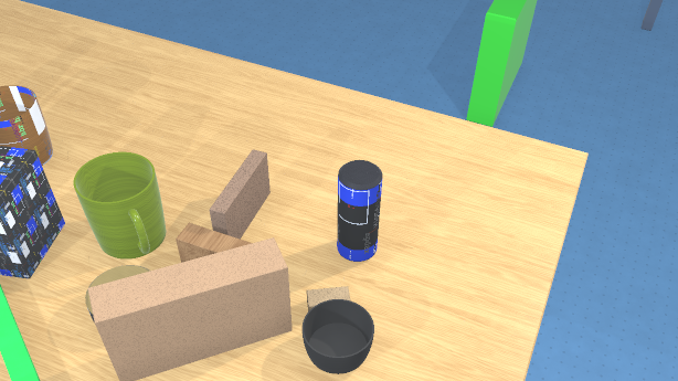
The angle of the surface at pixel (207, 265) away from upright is 90 deg.
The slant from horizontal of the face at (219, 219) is 89 deg.
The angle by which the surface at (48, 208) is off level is 90 deg.
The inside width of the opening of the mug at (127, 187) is 9.0 centimetres.
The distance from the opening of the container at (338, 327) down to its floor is 3.8 centimetres.
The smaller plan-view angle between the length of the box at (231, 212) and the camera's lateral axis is 70 deg.
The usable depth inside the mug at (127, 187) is 9.9 centimetres.
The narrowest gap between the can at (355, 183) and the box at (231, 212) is 12.5 centimetres.
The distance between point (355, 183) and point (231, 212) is 17.1 centimetres.
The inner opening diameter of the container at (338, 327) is 7.8 centimetres.
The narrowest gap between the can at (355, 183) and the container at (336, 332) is 9.4 centimetres.
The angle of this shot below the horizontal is 42 deg.
